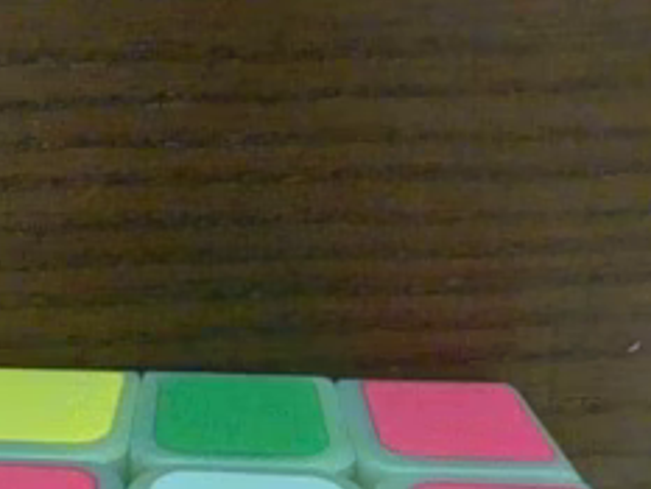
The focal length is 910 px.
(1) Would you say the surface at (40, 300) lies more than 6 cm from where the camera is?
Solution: yes
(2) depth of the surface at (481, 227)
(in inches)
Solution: Depth: 3.5 in.
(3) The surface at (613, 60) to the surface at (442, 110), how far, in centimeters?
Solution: My estimate is 1.6 cm.
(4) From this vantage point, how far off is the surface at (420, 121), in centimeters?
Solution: The camera is 8.6 cm from the surface at (420, 121).
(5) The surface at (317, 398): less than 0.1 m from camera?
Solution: yes
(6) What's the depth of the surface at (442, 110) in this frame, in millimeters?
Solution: 86 mm, roughly.
